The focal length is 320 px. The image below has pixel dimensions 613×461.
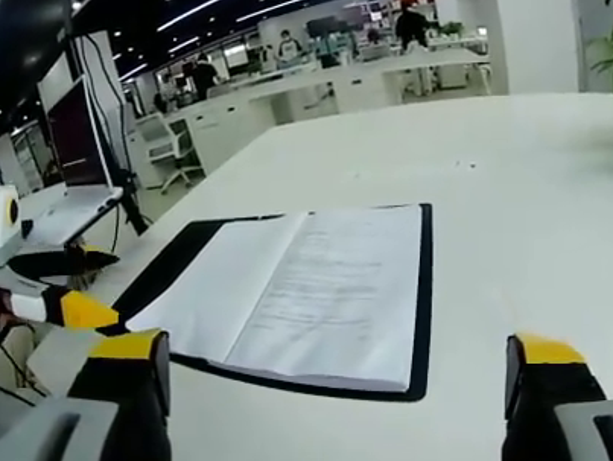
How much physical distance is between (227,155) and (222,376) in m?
2.737

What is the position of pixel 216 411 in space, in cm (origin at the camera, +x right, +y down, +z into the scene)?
(-9.1, 18.0, 27.3)

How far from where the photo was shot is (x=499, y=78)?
7.475ft

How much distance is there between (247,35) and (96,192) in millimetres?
5933

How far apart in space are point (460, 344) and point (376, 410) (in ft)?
0.324

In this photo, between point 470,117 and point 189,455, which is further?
point 470,117

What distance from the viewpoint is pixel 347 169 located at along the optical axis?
674 millimetres

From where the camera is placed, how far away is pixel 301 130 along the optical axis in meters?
1.084

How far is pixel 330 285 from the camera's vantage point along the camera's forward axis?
1.228ft

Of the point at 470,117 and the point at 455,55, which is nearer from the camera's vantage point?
the point at 470,117

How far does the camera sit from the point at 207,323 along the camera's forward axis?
37.7 cm

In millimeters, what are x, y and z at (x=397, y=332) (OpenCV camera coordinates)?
(84, 98, 284)

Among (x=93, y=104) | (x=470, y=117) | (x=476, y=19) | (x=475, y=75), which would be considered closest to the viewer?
(x=93, y=104)

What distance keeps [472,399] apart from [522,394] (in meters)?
0.151

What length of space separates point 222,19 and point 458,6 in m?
4.699

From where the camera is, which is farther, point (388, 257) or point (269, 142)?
point (269, 142)

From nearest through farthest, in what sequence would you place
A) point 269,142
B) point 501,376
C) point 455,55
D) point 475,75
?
point 501,376
point 269,142
point 455,55
point 475,75

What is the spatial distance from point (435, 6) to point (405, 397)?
6.939 meters

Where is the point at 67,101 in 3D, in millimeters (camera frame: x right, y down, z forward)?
(-531, -262, 515)

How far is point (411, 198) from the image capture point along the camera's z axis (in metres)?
0.503

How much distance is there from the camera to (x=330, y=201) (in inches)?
22.55

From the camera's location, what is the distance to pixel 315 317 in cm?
33.7

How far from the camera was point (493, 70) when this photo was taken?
7.814 ft
